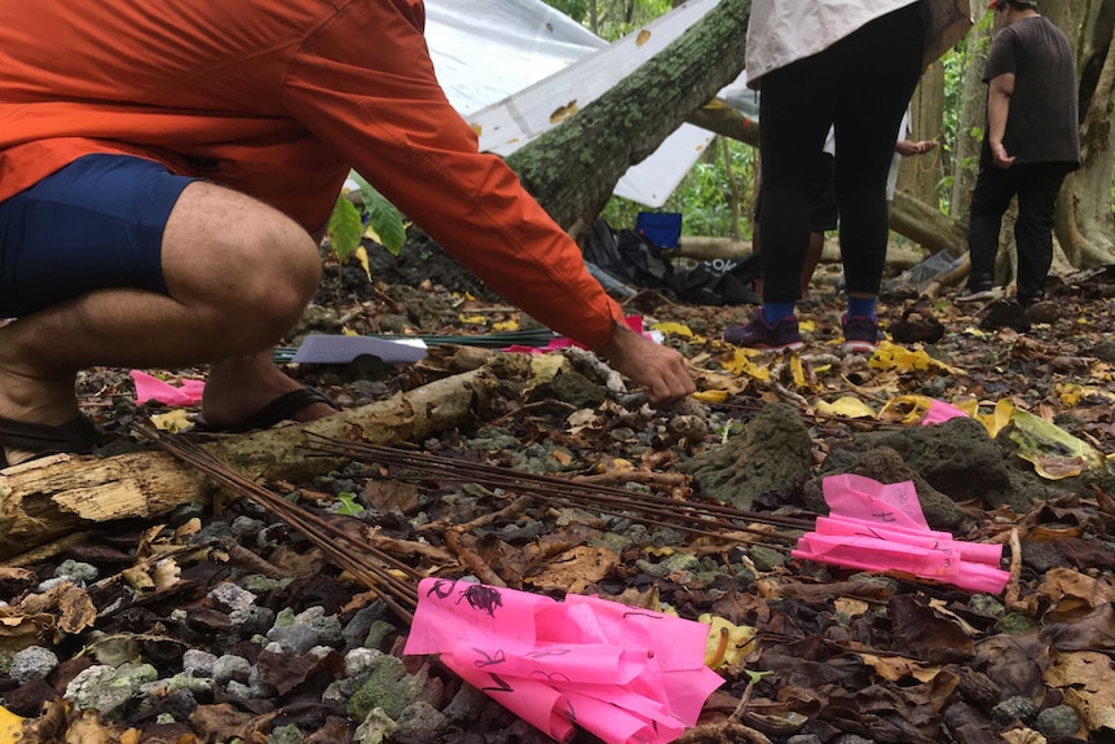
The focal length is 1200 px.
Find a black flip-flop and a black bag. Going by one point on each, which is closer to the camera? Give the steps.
Black flip-flop: pixel (273, 412), depth ≈ 149.8 cm
Black bag: pixel (718, 282), depth ≈ 395.4 cm
Comparison: 149.8 < 395.4
Answer: black flip-flop
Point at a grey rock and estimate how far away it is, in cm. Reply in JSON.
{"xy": [756, 459], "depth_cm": 136.6}
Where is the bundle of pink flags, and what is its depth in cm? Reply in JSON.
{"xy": [895, 536], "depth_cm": 114.0}
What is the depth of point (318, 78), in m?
1.216
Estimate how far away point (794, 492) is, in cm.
132.2
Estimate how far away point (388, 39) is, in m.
1.242
